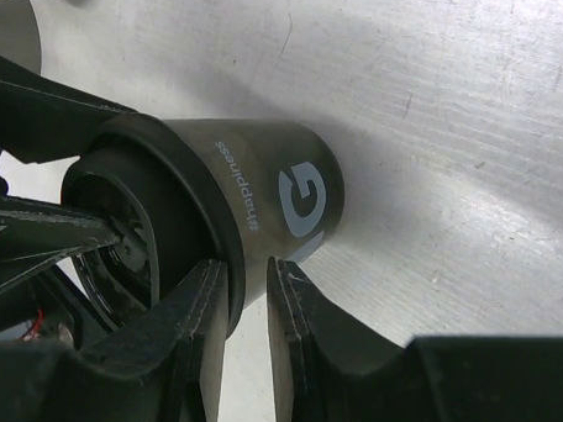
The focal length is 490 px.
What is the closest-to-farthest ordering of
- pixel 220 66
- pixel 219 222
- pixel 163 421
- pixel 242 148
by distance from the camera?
pixel 163 421 → pixel 219 222 → pixel 242 148 → pixel 220 66

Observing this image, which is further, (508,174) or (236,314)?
(508,174)

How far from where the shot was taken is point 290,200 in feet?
0.586

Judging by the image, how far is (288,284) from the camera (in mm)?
119

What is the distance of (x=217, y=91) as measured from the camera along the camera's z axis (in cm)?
26.2

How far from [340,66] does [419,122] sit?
0.043m

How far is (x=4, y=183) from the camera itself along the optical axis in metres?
0.209

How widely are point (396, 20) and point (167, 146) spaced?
4.13 inches

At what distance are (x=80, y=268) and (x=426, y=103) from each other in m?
0.147

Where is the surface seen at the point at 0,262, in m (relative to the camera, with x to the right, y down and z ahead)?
(-0.105, 0.019, 0.176)

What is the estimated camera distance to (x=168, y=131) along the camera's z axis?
0.150 metres

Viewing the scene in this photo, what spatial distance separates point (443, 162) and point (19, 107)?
16.4 centimetres

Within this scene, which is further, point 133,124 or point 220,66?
point 220,66

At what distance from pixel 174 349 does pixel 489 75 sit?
14.7cm

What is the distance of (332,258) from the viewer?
0.240 meters

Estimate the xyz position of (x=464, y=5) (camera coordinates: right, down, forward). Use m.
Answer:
(0.064, -0.072, 0.171)

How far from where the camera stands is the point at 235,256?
0.479 feet

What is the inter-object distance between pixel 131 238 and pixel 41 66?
0.312 m

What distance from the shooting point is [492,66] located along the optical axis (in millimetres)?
171

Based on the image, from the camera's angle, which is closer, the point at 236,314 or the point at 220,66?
the point at 236,314

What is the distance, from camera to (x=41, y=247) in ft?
0.551

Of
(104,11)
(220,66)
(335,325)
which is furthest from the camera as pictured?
(104,11)

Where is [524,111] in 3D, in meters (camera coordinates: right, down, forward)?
(0.082, -0.034, 0.168)
